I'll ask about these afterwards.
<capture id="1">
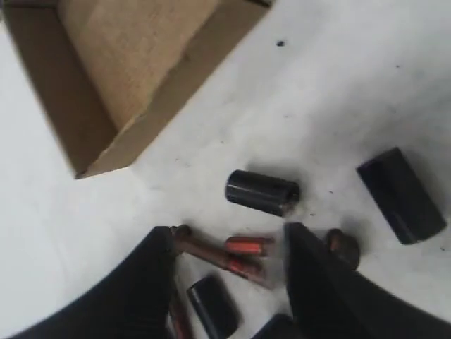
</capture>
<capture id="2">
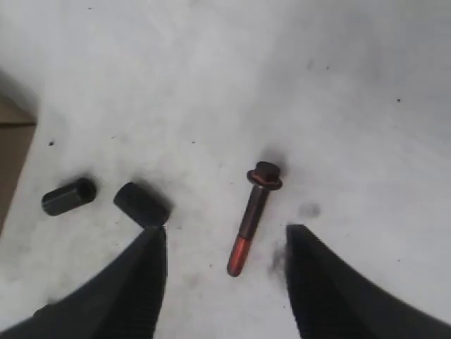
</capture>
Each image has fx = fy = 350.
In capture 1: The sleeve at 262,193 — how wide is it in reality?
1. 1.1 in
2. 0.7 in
2.
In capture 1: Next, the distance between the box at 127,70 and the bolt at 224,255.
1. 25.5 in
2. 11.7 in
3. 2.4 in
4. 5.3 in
4.
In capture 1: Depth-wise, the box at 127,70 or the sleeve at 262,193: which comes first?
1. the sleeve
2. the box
1.
